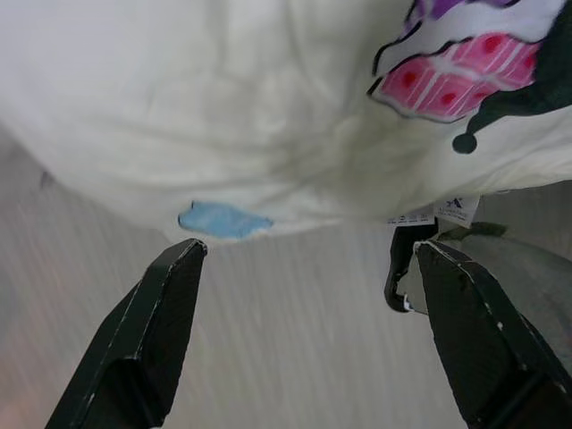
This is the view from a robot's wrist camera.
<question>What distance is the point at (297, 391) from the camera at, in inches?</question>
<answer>29.9 inches</answer>
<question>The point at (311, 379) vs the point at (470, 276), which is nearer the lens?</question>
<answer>the point at (470, 276)</answer>
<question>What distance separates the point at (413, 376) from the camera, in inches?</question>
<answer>27.5 inches</answer>
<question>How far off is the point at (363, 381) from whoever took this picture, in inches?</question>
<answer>28.5 inches</answer>
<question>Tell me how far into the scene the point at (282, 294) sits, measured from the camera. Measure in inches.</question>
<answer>28.3 inches</answer>
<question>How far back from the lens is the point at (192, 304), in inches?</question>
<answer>4.0 inches</answer>
